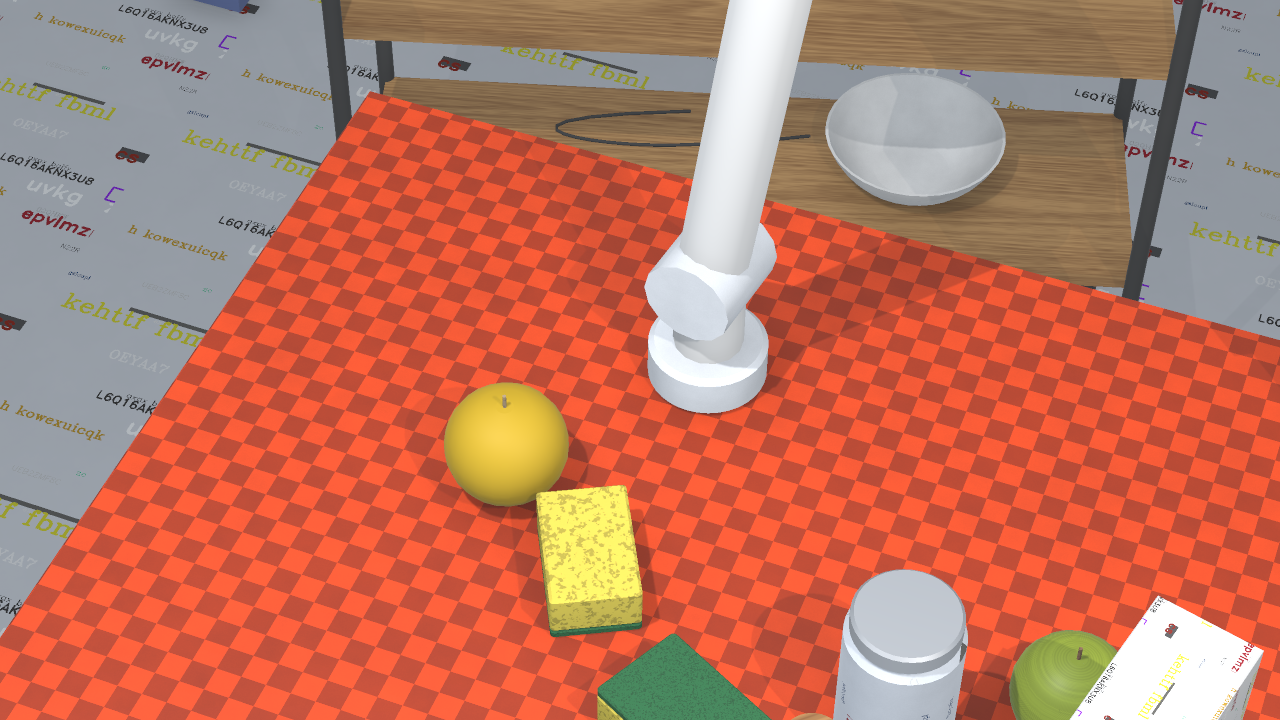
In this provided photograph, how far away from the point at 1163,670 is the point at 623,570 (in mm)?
402

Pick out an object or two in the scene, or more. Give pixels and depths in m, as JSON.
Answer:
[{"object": "jar", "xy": [902, 650], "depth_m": 1.501}]

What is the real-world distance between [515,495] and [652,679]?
0.566 feet

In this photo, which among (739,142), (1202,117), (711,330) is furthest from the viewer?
(1202,117)

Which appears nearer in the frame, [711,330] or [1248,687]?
[1248,687]

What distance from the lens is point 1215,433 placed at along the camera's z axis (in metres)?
1.789

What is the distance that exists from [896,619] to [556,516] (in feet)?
0.885

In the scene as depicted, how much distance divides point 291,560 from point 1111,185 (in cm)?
129.7

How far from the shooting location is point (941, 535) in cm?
172.8

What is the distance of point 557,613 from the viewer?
1.652 m

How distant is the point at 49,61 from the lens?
3.307 m

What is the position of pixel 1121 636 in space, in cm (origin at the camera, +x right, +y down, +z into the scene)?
(30.6, 17.6, 167.5)

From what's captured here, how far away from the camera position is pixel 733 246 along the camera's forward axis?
66.64 inches

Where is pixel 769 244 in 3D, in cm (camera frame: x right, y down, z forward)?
(8.6, -7.7, 174.5)

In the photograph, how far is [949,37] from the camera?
97.38 inches

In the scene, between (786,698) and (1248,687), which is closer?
(1248,687)

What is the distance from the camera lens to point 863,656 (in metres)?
1.517

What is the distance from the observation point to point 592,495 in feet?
5.577
